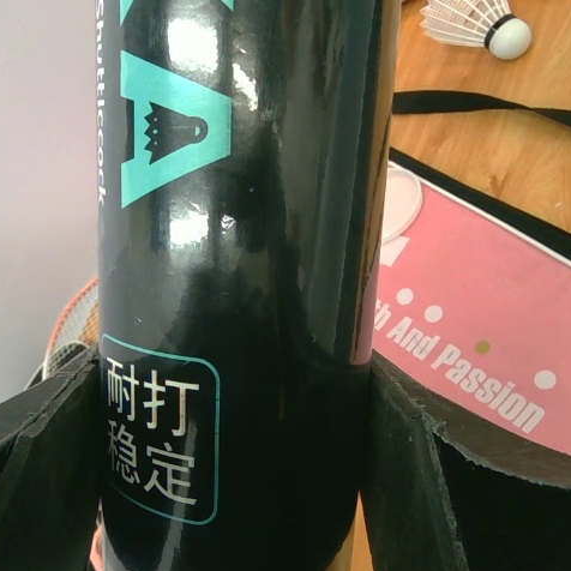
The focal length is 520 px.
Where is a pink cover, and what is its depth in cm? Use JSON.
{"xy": [556, 354], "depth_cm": 26.7}
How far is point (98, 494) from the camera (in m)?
0.12
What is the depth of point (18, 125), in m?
0.65
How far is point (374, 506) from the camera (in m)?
0.11
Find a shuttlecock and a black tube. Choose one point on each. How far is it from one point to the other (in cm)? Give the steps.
Shuttlecock: at (463, 30), depth: about 38.7 cm
Black tube: at (245, 83), depth: about 8.3 cm
Offset across the image: about 23.5 cm
Depth offset = 38.7 - 8.3 = 30.4 cm
Straight-line distance = sqrt(offset across the image^2 + depth offset^2) = sqrt(23.5^2 + 30.4^2) = 38.4 cm
